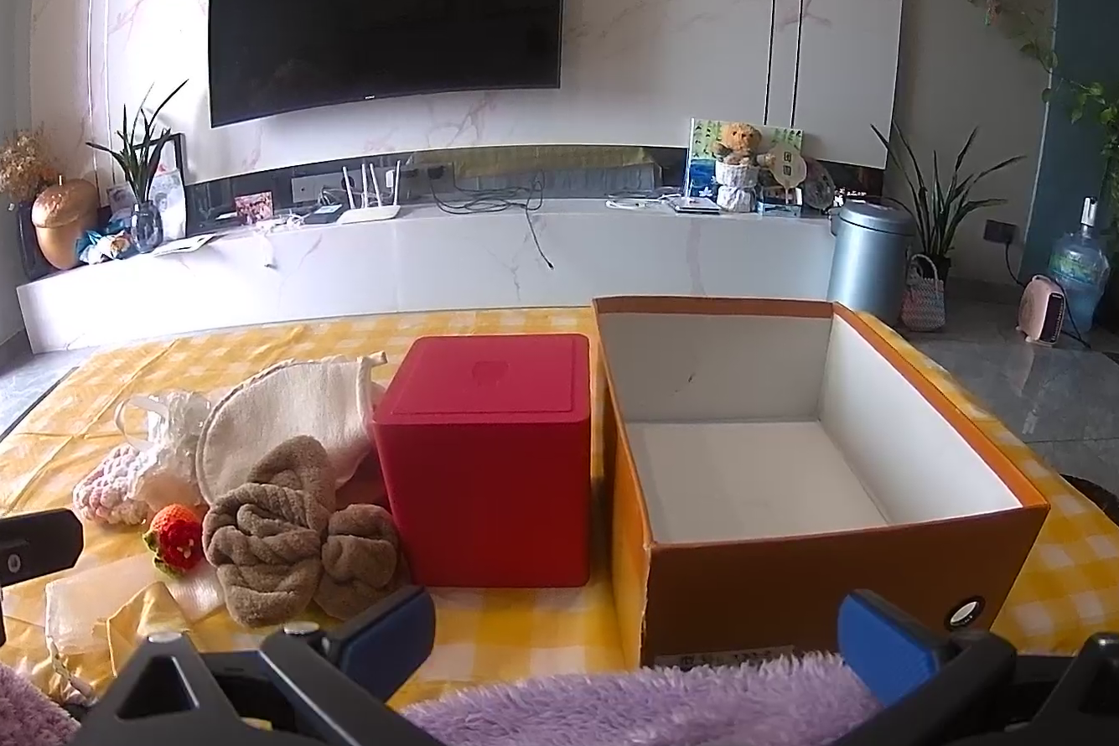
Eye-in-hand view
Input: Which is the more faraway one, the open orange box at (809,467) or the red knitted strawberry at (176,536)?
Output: The open orange box
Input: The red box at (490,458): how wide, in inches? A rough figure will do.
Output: 5 inches
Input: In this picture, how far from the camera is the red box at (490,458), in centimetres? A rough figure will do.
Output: 33 centimetres
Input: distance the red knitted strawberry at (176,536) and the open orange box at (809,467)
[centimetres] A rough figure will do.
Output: 48 centimetres
